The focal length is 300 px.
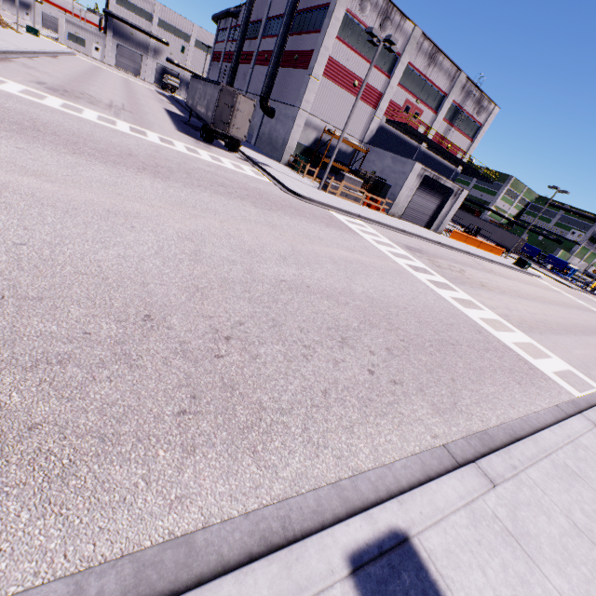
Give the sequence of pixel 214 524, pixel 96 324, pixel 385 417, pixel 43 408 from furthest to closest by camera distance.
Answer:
pixel 385 417 → pixel 96 324 → pixel 43 408 → pixel 214 524

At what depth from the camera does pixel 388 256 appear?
1427 cm

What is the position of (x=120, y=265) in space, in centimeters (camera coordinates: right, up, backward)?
(-307, 56, -516)

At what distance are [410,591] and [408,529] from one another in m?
0.48

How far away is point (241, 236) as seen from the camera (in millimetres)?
8727

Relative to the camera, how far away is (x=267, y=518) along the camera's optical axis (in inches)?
106

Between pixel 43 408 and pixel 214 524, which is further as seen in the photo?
pixel 43 408

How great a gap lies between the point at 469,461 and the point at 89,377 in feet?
16.9

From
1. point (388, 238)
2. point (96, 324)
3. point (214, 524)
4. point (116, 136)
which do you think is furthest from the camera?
point (388, 238)

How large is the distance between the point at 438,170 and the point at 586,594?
42607 millimetres

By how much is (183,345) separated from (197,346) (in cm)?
19

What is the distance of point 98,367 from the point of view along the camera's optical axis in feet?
11.1

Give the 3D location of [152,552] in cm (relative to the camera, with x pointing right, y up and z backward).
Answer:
(-108, -188, -220)

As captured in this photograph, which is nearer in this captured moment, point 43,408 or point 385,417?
point 43,408

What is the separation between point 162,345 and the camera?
4.01 m

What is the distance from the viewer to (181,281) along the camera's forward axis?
5480 millimetres

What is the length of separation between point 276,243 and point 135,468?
749cm

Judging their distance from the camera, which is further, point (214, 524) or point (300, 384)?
point (300, 384)

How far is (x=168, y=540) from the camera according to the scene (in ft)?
7.57

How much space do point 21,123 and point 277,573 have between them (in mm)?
13555

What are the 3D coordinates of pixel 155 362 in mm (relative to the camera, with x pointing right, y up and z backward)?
(-1791, -811, -3734)

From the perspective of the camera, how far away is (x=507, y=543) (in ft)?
10.6

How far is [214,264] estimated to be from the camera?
659 centimetres
